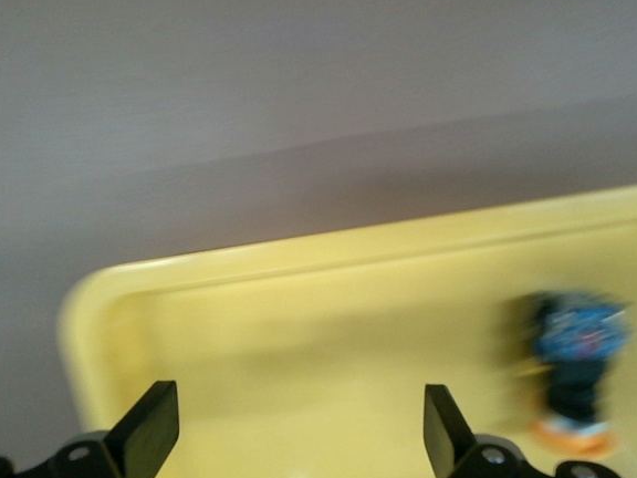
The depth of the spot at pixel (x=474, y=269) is 222 millimeters.
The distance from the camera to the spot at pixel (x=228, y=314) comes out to 233 millimeters.
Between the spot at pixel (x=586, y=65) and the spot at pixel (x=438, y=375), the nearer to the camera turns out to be the spot at pixel (x=586, y=65).
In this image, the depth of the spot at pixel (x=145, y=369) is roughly 239 millimeters.
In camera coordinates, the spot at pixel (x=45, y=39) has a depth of 211 millimeters.
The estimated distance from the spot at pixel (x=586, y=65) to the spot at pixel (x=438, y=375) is 175 millimeters.
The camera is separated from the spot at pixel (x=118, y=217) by 226 millimeters.
